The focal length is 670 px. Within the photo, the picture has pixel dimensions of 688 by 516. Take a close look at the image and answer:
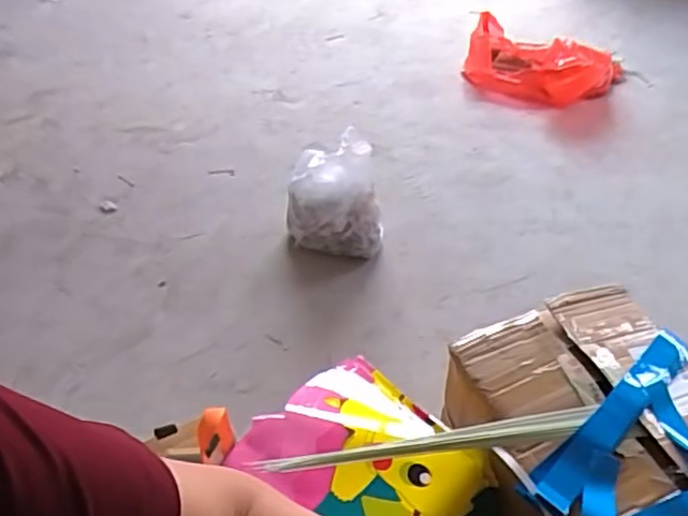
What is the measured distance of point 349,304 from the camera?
1675 millimetres

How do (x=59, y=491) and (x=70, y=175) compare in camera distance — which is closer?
(x=59, y=491)

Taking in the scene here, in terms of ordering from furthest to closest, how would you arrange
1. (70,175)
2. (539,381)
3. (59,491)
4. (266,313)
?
(70,175) → (266,313) → (539,381) → (59,491)

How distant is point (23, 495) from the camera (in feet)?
0.878

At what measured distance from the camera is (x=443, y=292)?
64.36 inches

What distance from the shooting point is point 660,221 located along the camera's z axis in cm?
176.5

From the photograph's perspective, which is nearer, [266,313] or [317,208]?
[266,313]

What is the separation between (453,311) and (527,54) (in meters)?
1.168

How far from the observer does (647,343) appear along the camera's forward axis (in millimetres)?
1057

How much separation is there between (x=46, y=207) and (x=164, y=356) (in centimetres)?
65.6

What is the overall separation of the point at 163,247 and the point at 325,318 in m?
0.516

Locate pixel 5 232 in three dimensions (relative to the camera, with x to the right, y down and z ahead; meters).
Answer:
(-0.905, -0.068, 1.830)

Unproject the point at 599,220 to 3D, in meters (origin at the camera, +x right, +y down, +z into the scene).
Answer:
(0.685, -0.100, 1.784)

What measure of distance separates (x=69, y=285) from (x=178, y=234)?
1.039 ft

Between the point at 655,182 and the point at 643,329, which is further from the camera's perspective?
the point at 655,182

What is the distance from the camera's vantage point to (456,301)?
1610mm

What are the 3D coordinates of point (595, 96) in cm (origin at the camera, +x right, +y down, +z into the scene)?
(85.5, -55.0, 227.5)

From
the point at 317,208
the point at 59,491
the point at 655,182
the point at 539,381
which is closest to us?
the point at 59,491

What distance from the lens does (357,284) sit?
1.705 m

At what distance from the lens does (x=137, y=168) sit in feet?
6.847

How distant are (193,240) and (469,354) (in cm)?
104.7

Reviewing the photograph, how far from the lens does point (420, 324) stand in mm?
1598

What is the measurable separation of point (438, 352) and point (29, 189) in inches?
51.34
